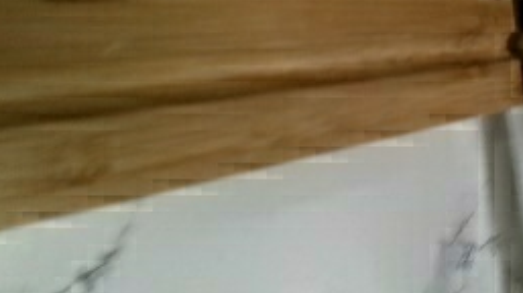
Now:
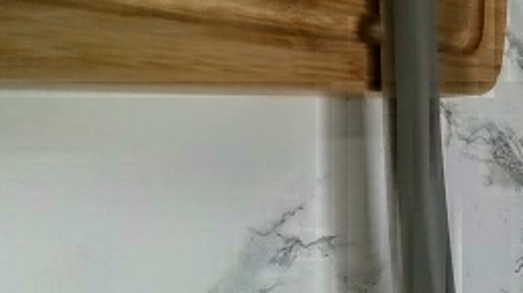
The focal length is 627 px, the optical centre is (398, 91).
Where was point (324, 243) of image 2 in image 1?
[491, 243]
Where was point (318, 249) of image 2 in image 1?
[488, 249]
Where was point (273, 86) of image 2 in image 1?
[465, 118]
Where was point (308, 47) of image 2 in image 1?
[484, 76]
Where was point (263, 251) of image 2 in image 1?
[450, 259]
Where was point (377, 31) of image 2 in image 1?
out of view
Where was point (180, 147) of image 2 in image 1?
[385, 180]
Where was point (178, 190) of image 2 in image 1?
[388, 218]
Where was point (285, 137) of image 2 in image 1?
[456, 153]
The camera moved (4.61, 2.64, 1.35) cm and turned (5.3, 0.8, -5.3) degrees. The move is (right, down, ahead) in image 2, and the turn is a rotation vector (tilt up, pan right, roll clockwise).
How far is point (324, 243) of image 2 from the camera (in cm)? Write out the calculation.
Match in image 1: (491, 243)
Lens distortion: small
Corrected for the turn = (491, 243) rotated by (-5.3, -0.8, 5.3) degrees = (467, 313)
Shift in x = 467 - 324 = 143 px
Pixels from centre = 467 - 398 = 69 px
Depth = (focal length · move right - pixels from centre · move ahead) / shift = (627 · 4.61 - 69 · 1.35) / 143 = (2890.47 - 93.15) / 143 = 2797.32 / 143 = 19.6 cm
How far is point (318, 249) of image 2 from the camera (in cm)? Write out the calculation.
Match in image 1: (488, 249)
Lens distortion: small
Corrected for the turn = (488, 249) rotated by (-5.3, -0.8, 5.3) degrees = (463, 319)
Shift in x = 463 - 318 = 145 px
Pixels from centre = 463 - 398 = 65 px
Depth = (focal length · move right - pixels from centre · move ahead) / shift = (627 · 4.61 - 65 · 1.35) / 145 = (2890.47 - 87.75) / 145 = 2802.72 / 145 = 19.3 cm
